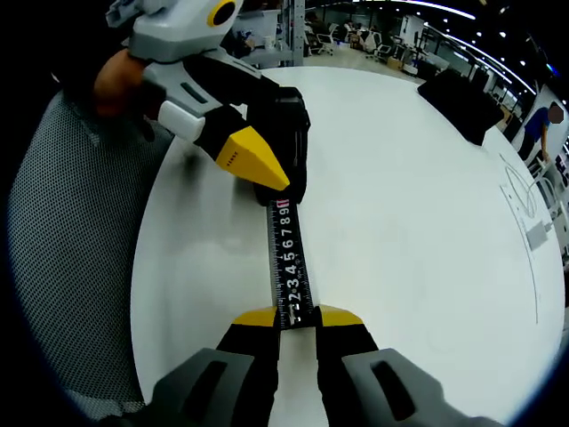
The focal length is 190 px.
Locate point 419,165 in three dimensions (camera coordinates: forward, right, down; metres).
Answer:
(0.198, 0.166, -0.069)

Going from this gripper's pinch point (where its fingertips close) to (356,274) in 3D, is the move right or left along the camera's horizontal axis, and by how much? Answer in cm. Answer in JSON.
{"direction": "right", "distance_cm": 4.7}

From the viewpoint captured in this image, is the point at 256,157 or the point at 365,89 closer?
the point at 256,157

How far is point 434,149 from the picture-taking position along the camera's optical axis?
0.22m

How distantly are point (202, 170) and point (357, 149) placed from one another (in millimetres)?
186

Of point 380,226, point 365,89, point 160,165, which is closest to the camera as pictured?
point 380,226

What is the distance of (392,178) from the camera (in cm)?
18.6

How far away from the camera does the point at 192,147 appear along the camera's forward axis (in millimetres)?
220

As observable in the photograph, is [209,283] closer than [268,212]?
Yes

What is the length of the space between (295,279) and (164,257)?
0.12m

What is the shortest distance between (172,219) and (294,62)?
94.6cm

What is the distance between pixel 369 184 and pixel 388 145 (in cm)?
8.7

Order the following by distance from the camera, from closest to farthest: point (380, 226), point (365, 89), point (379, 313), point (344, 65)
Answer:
point (379, 313) < point (380, 226) < point (365, 89) < point (344, 65)

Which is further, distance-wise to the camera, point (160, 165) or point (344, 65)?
point (344, 65)

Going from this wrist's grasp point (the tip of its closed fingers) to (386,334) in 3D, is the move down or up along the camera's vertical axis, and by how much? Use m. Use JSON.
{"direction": "down", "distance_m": 0.028}

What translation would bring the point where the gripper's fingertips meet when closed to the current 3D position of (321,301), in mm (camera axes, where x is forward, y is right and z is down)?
(3, 18, 0)

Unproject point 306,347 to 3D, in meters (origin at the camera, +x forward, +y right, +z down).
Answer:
(0.112, 0.011, 0.092)

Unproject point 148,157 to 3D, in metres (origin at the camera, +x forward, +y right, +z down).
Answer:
(0.197, -0.198, -0.085)

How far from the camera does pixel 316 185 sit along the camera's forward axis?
0.593ft

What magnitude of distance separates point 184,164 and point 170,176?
0.02 m

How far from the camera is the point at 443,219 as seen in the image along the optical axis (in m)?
0.16

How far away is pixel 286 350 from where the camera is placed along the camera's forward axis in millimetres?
111

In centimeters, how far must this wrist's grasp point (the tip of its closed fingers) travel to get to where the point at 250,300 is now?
3.5

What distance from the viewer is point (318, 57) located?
8.650 ft

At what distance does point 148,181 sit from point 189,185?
7.7cm

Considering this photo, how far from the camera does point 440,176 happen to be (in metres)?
0.19

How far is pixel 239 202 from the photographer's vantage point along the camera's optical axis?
173 mm
